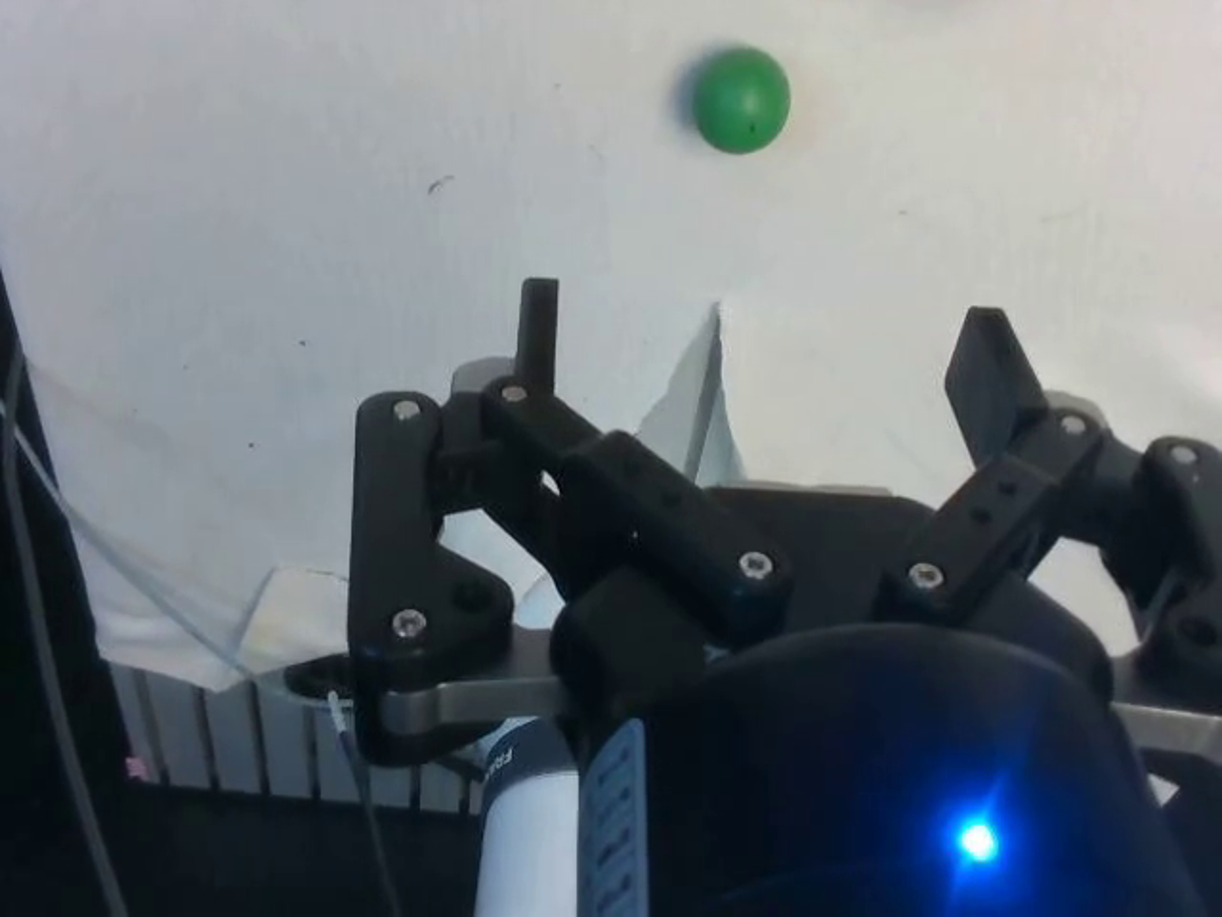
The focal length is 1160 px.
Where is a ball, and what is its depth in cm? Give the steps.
Pixel: (741, 98)
Edges: (694, 101), (789, 101)
Span in pixels = 789 - 694 = 95 px
Physical span ≈ 4.0 cm
Distance = focal length · physical span / span in pixels = 1160 · 4.0 / 95 = 48.8 cm
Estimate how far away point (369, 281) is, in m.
0.604
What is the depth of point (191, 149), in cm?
55.8
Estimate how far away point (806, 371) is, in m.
0.627
